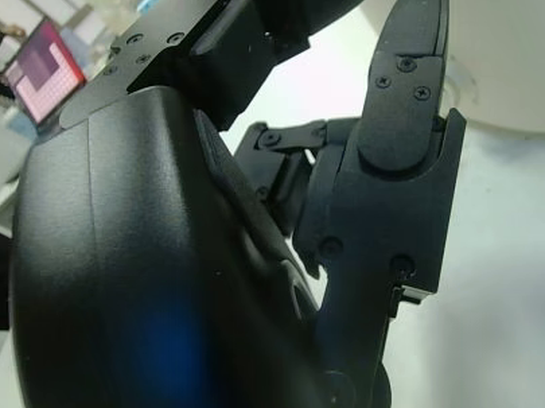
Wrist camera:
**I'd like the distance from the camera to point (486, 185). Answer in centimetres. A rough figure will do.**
10 centimetres

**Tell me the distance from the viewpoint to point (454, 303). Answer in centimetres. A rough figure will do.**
9 centimetres

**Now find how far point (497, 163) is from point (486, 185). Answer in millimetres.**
7 millimetres

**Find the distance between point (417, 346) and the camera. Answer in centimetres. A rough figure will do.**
9 centimetres

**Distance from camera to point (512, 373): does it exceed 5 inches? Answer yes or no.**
No

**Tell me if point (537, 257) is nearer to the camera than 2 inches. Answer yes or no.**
No

